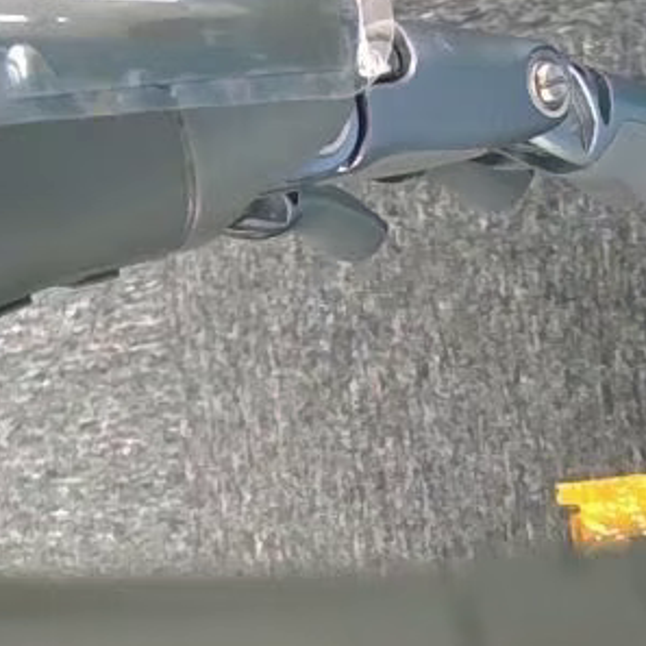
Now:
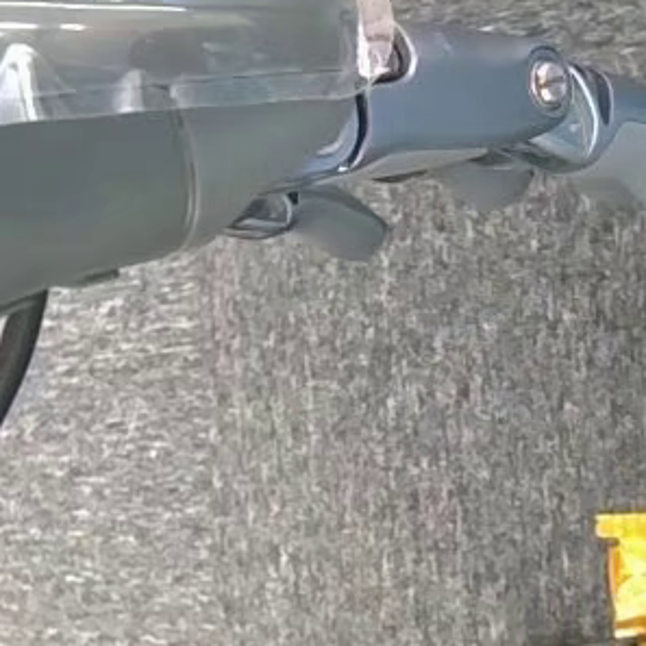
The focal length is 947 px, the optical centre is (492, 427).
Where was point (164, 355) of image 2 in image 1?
[131, 353]
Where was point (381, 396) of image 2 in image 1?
[344, 380]
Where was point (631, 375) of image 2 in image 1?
[583, 345]
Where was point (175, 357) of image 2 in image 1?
[142, 355]
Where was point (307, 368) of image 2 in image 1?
[271, 357]
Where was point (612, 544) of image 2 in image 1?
[573, 511]
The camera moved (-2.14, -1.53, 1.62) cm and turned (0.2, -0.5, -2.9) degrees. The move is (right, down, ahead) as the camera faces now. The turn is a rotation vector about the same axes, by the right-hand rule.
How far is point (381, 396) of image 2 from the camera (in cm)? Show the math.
In image 1: (344, 380)
Lens distortion: small
Without the rotation = (344, 380) rotated by (-0.2, 0.5, 2.9) degrees = (355, 376)
Shift in x = 355 - 381 = -26 px
Pixels from centre = 355 - 492 = -137 px
Depth = (focal length * move right - pixels from centre * move ahead) / shift = (947 * (-2.14) - (-137) * 1.62) / (-26) = (-2026.58 - (-221.94)) / (-26) = -1804.64 / (-26) = 69.4 cm
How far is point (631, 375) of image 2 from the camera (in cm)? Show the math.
In image 1: (583, 345)
Lens distortion: small
Without the rotation = (583, 345) rotated by (-0.2, 0.5, 2.9) degrees = (595, 353)
Shift in x = 595 - 631 = -36 px
Pixels from centre = 595 - 492 = 103 px
Depth = (focal length * move right - pixels from centre * move ahead) / shift = (947 * (-2.14) - 103 * 1.62) / (-36) = (-2026.58 - 166.86) / (-36) = -2193.44 / (-36) = 60.9 cm
